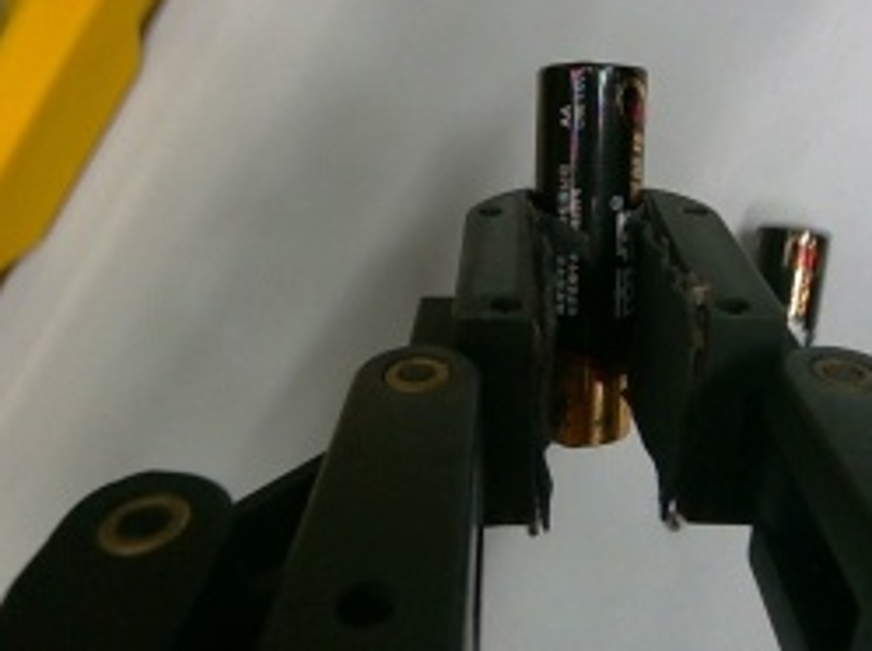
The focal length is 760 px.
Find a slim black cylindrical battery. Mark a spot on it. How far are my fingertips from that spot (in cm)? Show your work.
Where the fingertips would meet: pixel (579, 282), depth ≈ 11.4 cm
Slim black cylindrical battery: pixel (593, 96), depth ≈ 8.5 cm
Forward = object depth - fingertip depth = 8.5 - 11.4 = -2.9 cm
Right of the fingertips ≈ -0.1 cm
Down from the fingertips ≈ -2.3 cm
Total distance = sqrt(forward^2 + right^2 + down^2) = sqrt((-2.9)^2 + (-0.1)^2 + (-2.3)^2) = 3.7 cm
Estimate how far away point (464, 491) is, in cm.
5.8
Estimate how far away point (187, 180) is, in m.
0.175
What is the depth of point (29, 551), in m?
0.175
